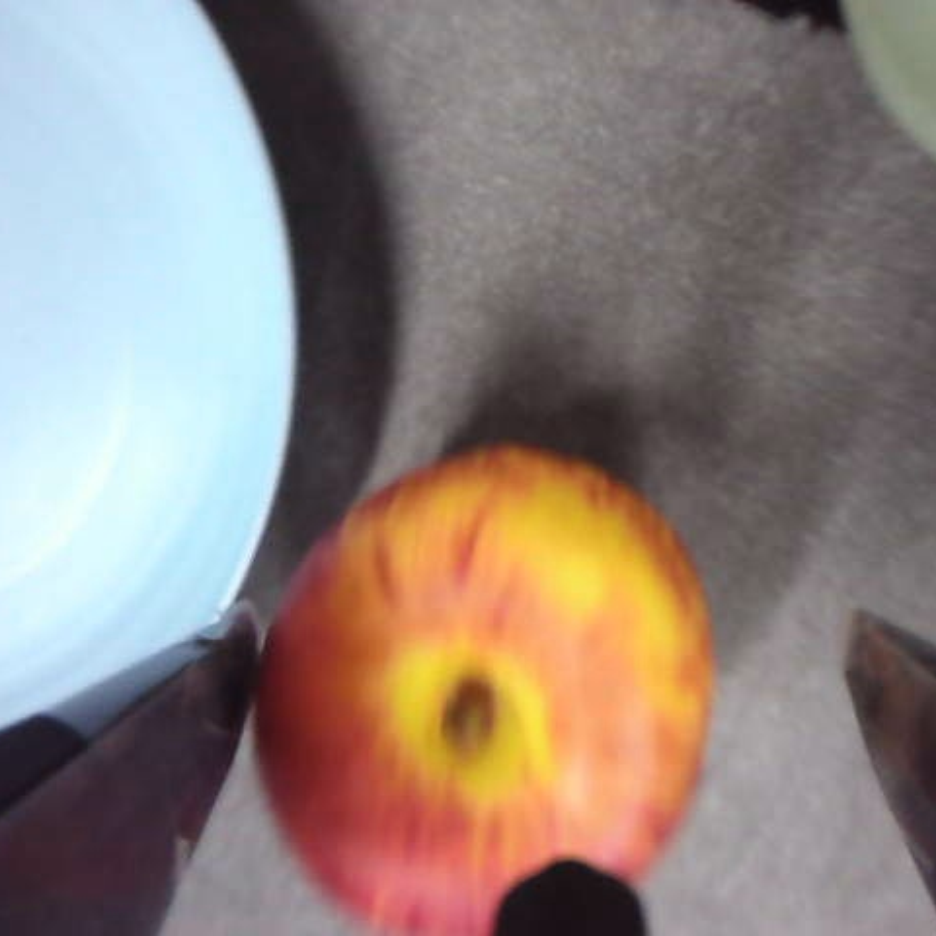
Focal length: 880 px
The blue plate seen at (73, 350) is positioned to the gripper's left.
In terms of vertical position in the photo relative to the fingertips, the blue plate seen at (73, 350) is further up.
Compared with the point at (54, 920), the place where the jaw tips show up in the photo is higher.
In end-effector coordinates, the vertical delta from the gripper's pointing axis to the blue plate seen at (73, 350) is 3.1 centimeters up.
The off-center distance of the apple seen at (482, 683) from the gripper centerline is 0.9 centimeters left.
